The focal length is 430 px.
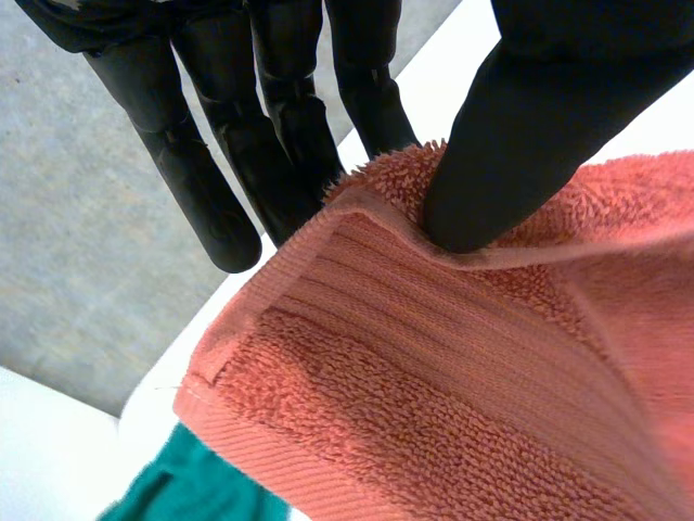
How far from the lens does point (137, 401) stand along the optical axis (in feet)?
2.127

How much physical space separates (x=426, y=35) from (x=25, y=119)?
2.146 feet

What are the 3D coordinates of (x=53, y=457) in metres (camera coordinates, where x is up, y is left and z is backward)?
(-0.228, 0.348, -0.498)

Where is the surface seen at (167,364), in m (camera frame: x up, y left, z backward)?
(-0.155, 0.280, -0.656)

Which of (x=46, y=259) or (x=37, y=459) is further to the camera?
(x=46, y=259)

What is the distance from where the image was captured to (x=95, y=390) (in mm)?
657

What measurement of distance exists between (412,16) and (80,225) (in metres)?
0.649

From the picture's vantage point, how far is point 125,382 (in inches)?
26.56

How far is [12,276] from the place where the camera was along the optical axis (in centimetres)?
57.3

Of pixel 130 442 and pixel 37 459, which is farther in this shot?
pixel 130 442

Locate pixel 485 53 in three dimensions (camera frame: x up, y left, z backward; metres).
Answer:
(0.289, -0.188, -0.581)

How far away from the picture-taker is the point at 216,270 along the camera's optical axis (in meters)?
0.701

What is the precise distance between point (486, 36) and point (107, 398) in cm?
79.8

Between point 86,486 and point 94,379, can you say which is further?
point 94,379

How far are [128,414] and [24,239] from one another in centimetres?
29.0

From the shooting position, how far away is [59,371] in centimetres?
62.7

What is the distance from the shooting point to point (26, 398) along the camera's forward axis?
1.825 feet

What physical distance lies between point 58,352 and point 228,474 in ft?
1.443

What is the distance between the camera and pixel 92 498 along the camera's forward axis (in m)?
0.480

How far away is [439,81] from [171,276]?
507 millimetres

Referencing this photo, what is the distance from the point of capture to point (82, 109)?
56.7 cm
